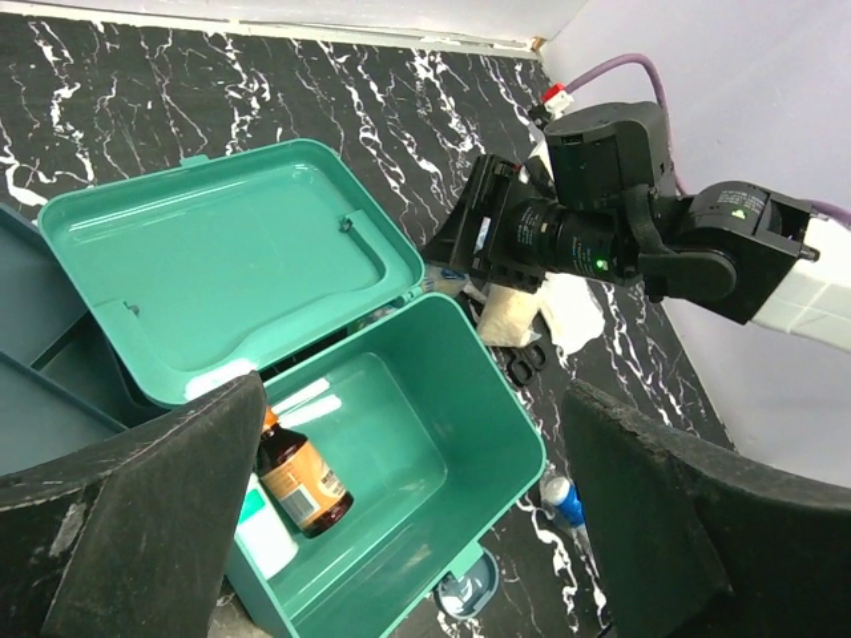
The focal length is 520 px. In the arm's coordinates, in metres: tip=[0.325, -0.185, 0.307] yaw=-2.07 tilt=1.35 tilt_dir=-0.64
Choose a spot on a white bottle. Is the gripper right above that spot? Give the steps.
White bottle: pixel (261, 531)
Spot straight below the gripper: (206, 493)
Offset right in the picture ≈ 0.030 m
Offset up in the picture ≈ -0.027 m
Picture right, in the arm's axes = (cos(yaw), sin(yaw)) = (cos(-2.07), sin(-2.07)) = (-0.479, -0.878)
Picture up, in the arm's axes = (-sin(yaw), cos(yaw)) = (0.878, -0.479)
Move = offset right × picture right + offset up × picture up = 0.030 × (-0.479, -0.878) + (-0.027) × (0.878, -0.479) = (-0.038, -0.013) m
Goal = tip + move = (0.325, -0.185) + (-0.038, -0.013) = (0.287, -0.198) m
Length of the move = √((-0.038)² + (-0.013)²) = 0.040 m
Lined up (within 0.02 m)? 0.040 ≥ 0.02, so no
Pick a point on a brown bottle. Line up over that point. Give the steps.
Brown bottle: pixel (306, 485)
Spot straight below the gripper: (206, 493)
Offset right in the picture ≈ 0.059 m
Offset up in the picture ≈ 0.005 m
Picture right, in the arm's axes = (cos(yaw), sin(yaw)) = (cos(-2.07), sin(-2.07)) = (-0.479, -0.878)
Picture up, in the arm's axes = (-sin(yaw), cos(yaw)) = (0.878, -0.479)
Move = offset right × picture right + offset up × picture up = 0.059 × (-0.479, -0.878) + 0.005 × (0.878, -0.479) = (-0.024, -0.054) m
Goal = tip + move = (0.325, -0.185) + (-0.024, -0.054) = (0.301, -0.239) m
Length of the move = √((-0.024)² + (-0.054)²) = 0.059 m
Lined up before moving (within 0.02 m)? 0.059 ≥ 0.02, so no
